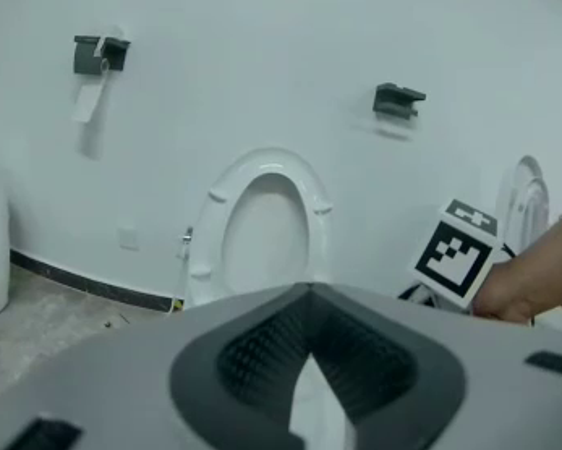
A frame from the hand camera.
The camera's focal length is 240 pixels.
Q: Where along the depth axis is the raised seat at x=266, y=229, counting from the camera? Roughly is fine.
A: Its depth is about 0.65 m.
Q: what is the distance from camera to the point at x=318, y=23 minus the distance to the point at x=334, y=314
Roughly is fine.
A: 0.58 m.
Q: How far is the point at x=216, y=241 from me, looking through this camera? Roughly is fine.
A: Depth: 0.58 m.
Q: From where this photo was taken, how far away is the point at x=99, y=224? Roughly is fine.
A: Close to 0.95 m.
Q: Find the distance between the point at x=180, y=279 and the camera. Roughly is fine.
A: Approximately 1.06 m.
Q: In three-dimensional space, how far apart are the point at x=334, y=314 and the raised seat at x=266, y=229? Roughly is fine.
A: My estimate is 0.56 m.
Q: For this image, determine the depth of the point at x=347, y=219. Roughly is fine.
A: It's about 0.98 m away.
